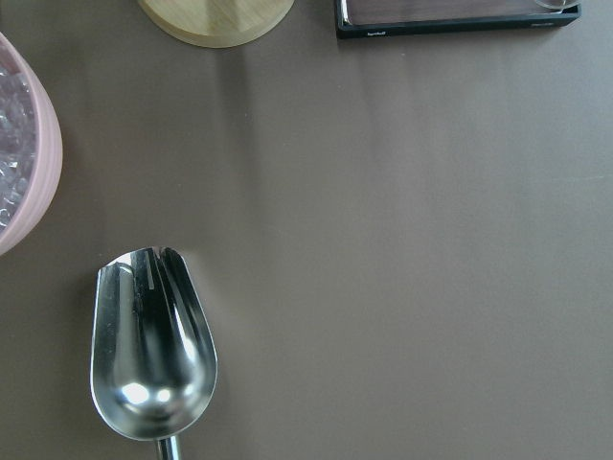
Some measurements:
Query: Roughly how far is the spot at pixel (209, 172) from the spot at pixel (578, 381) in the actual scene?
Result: 373mm.
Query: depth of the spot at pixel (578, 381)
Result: 391mm.
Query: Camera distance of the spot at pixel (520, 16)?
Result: 382mm.
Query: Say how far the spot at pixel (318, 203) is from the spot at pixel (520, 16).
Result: 238mm.
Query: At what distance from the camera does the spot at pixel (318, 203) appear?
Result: 384mm.
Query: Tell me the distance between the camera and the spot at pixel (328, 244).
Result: 384mm.
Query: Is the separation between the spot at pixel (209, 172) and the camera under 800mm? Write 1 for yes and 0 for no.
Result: 1
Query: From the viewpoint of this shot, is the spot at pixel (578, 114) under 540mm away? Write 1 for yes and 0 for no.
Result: 1
